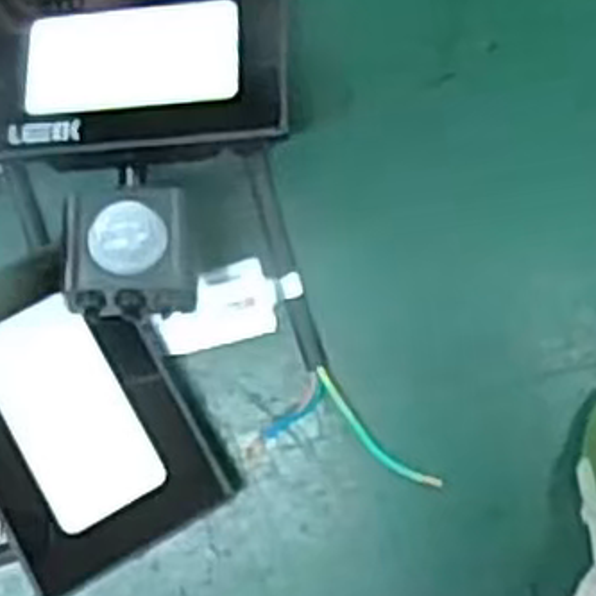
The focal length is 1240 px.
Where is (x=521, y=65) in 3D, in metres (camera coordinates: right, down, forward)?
(0.079, -0.083, 0.443)

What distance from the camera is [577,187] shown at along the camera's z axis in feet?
1.46

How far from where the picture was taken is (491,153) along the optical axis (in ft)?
1.46

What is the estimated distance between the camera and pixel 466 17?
0.44 meters

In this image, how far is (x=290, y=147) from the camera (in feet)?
1.45

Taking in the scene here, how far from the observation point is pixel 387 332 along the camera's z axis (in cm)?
44.5

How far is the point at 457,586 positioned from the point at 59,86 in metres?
0.22

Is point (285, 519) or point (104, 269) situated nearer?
point (104, 269)

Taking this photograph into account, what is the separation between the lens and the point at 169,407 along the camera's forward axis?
428 millimetres

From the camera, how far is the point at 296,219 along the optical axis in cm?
44.2

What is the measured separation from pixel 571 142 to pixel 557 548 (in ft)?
0.46

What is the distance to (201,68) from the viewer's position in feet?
1.38

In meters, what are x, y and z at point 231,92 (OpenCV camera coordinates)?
(-0.022, -0.070, 0.415)

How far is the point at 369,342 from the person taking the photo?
0.44m

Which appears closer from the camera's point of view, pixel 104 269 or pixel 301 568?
pixel 104 269

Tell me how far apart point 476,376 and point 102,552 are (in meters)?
0.14

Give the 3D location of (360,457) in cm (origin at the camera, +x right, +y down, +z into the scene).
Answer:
(2.2, 5.6, 44.2)

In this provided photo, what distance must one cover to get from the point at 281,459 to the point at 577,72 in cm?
17.2

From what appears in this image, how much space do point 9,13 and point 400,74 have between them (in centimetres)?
14.3

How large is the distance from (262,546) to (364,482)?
0.142 feet
